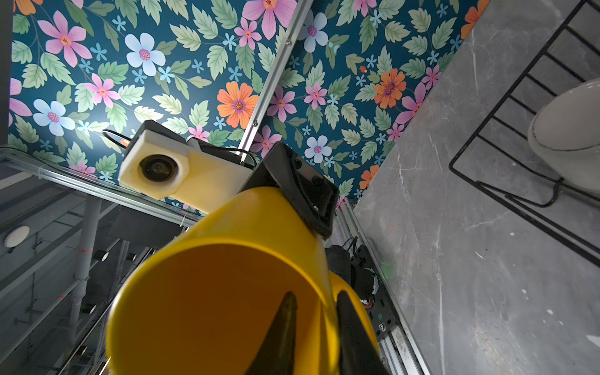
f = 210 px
Prompt: Quick sanity check: is the rack at (557, 185) closer than 18 cm to the end effector tips? (yes/no)
Response: No.

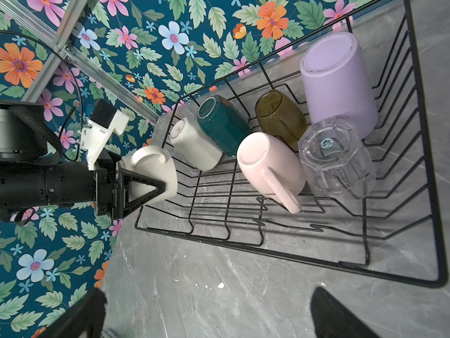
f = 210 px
Prompt: Quick sanity check: is the rack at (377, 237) closer than 14 cm to the end effector tips? (yes/no)
Response: No.

